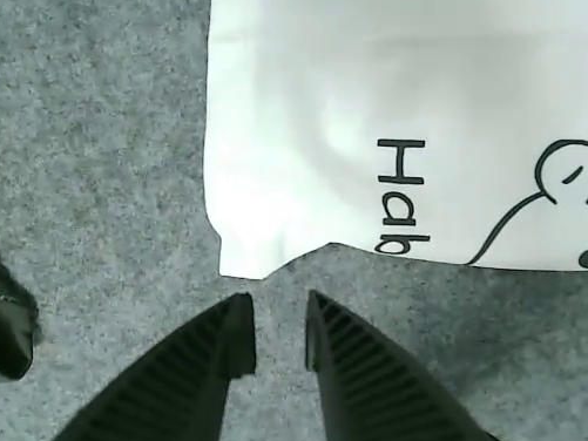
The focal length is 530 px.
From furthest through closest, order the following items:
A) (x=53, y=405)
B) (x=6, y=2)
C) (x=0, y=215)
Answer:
(x=53, y=405), (x=0, y=215), (x=6, y=2)

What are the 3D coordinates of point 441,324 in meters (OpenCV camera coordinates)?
(0.065, 0.046, 0.235)

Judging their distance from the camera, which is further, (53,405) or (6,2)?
(53,405)

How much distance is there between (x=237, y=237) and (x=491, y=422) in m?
0.150

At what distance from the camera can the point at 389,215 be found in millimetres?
215

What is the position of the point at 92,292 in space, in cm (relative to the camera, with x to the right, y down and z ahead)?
(-8.8, 3.1, 22.9)

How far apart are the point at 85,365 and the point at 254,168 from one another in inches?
4.82

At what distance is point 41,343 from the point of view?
9.36 inches

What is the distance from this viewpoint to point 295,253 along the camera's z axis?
22.1 cm

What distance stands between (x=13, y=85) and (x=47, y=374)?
0.130 metres

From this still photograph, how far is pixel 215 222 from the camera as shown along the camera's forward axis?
21.8cm

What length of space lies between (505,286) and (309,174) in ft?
0.323

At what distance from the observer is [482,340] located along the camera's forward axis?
0.238m

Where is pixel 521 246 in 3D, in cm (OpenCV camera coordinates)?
(9.4, 1.1, 22.2)

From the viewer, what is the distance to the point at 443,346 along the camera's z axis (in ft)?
0.782

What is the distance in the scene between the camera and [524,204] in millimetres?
215

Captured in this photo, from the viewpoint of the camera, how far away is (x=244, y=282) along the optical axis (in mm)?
226

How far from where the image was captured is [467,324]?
9.24 inches

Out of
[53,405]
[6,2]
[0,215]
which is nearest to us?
[6,2]

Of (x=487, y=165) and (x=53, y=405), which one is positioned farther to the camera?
(x=53, y=405)

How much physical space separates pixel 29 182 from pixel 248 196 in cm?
8.8

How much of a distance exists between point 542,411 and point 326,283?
4.80 inches

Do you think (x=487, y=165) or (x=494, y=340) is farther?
(x=494, y=340)
